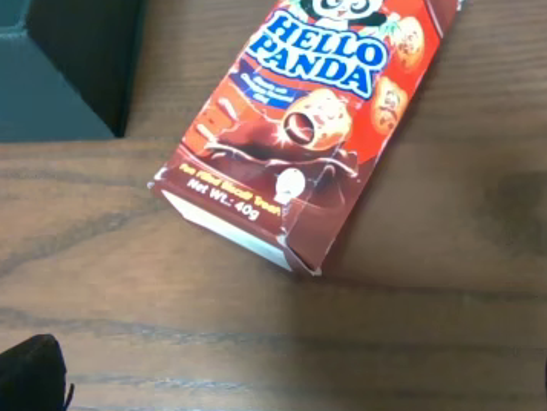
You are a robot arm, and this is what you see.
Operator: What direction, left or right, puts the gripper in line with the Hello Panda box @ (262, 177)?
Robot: Left.
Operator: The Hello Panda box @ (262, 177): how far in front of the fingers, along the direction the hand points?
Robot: 9.1 cm.
